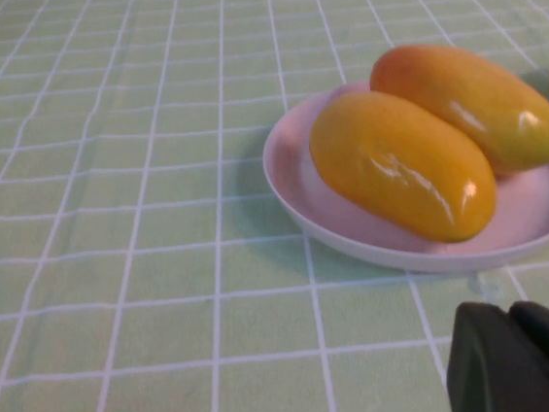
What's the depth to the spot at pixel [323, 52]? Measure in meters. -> 0.513 m
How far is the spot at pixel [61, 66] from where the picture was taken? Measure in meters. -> 0.533 m
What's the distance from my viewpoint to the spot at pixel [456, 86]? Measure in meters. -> 0.327 m
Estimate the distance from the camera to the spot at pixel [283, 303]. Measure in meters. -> 0.287 m
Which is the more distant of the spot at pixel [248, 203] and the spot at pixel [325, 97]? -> The spot at pixel [325, 97]
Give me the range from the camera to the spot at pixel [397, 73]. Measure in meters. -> 0.355 m
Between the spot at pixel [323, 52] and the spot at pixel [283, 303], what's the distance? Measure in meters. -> 0.292 m
